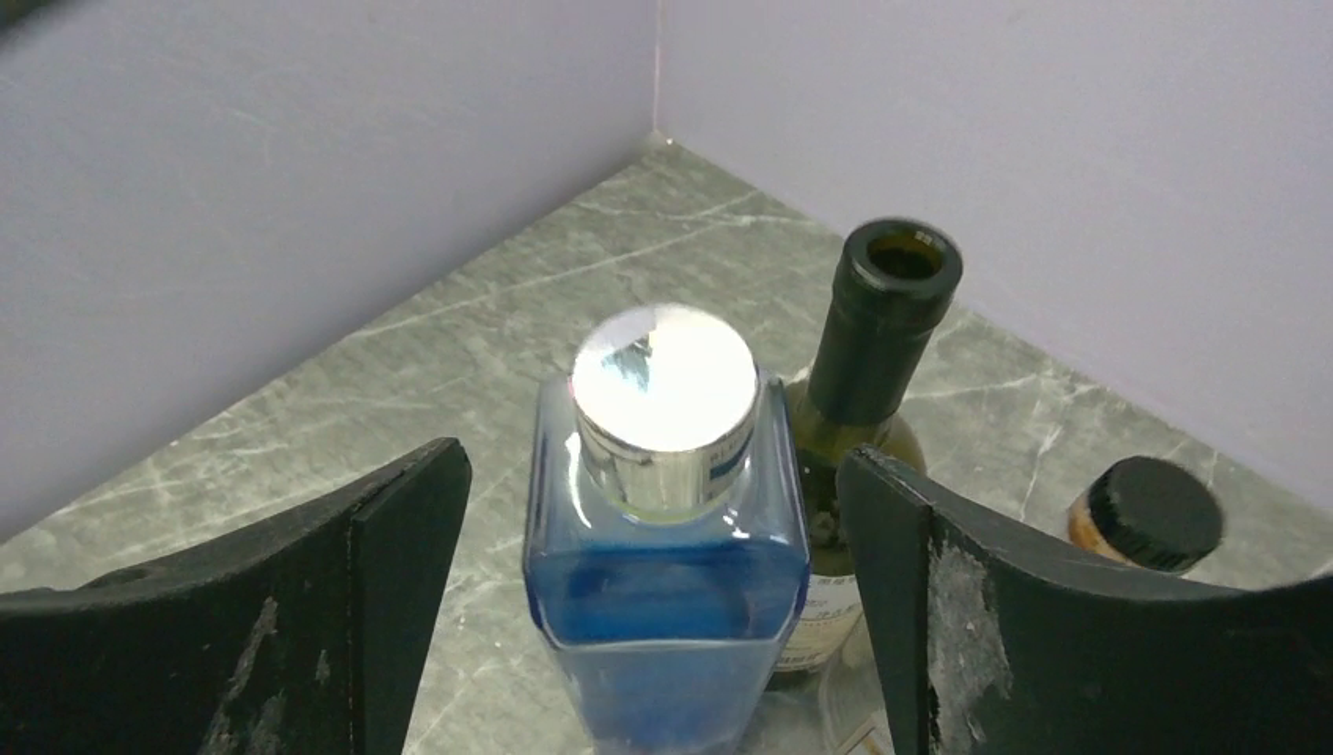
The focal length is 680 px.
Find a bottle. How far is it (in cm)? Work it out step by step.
Position in the image: (664, 538)
Edge pixels: (527, 529), (804, 529)
Apparent size = 804 − 527 = 277 px
True size ≈ 5.8 cm
Depth = focal length × true size / apparent size = 680 × 5.8 / 277 = 14.2 cm
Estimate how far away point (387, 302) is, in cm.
57.9
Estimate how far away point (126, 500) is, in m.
0.445
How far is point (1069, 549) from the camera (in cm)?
8.8
